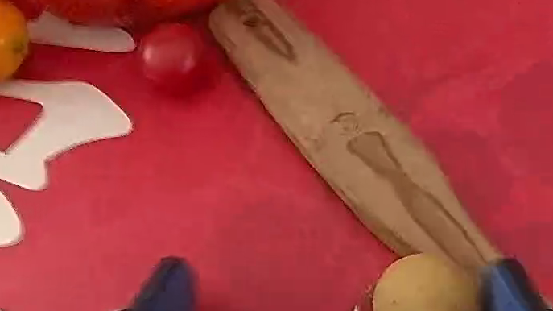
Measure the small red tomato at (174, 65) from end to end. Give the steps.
True size ~ 2.4 cm
Edges: (174, 23), (174, 93)
Apparent size = 93 - 23 = 70 px
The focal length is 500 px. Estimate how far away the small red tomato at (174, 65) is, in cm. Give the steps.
Distance from the camera = focal length * true size / apparent size = 500 * 2.4 / 70 = 17.1 cm
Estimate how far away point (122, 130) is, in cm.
15.6
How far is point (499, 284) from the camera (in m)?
0.105
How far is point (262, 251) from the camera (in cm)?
13.4
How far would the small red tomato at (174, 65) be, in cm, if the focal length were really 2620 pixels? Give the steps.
Distance from the camera = focal length * true size / apparent size = 2620 * 2.4 / 70 = 89.8 cm
